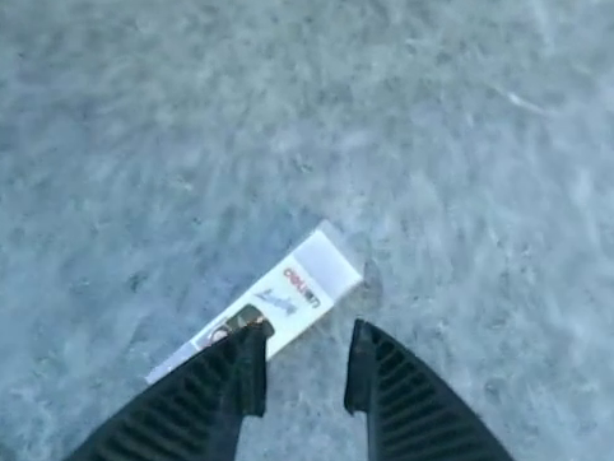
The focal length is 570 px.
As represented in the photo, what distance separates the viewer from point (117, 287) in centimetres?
15.8

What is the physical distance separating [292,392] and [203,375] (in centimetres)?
5.0

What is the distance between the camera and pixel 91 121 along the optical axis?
0.497 ft

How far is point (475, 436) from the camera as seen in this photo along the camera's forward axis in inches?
3.67

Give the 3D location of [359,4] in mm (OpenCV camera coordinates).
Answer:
(12, -53, 136)

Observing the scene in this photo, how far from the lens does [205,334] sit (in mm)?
143

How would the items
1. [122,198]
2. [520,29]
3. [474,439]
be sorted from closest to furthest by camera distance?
[474,439] → [520,29] → [122,198]

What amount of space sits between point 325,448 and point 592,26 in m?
0.124

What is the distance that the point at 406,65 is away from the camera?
13.6 cm

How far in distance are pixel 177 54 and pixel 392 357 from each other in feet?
0.297

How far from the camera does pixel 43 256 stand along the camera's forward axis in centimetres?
16.0

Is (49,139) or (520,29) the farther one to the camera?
(49,139)

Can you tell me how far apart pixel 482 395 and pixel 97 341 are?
10.6cm

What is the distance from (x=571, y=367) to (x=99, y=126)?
0.135 meters

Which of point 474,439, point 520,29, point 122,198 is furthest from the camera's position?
point 122,198

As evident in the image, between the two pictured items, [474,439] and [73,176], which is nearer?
[474,439]

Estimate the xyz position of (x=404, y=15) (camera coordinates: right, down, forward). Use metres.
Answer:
(0.023, -0.050, 0.134)

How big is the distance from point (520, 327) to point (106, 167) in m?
0.114

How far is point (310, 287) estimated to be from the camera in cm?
13.4

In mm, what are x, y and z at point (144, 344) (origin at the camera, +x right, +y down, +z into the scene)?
(-45, 32, 160)

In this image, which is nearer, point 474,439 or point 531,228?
point 474,439

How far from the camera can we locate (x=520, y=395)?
0.146 metres

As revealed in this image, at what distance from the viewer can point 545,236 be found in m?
0.138
